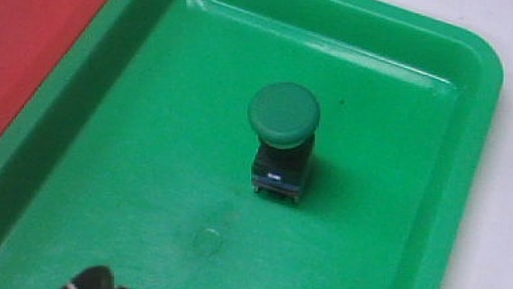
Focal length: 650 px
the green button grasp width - 3.6cm
